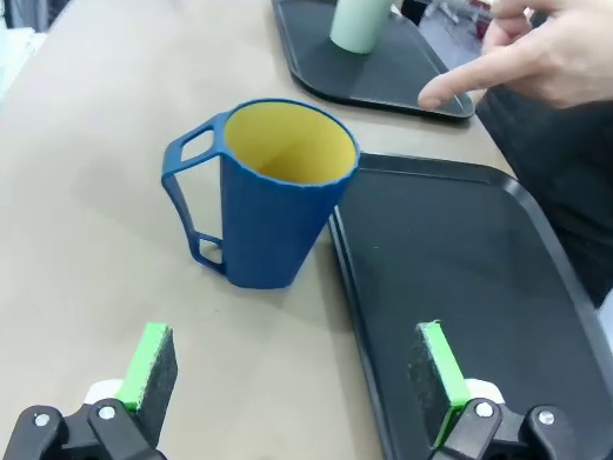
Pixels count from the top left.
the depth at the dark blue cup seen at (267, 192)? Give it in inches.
8.5 inches
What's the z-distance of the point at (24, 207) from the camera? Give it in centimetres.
29.6 centimetres
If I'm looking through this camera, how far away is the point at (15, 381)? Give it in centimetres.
21.3 centimetres
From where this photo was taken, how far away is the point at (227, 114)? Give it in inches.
9.1 inches
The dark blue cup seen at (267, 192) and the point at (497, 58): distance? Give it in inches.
6.7 inches
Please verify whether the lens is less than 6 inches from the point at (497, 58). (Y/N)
N
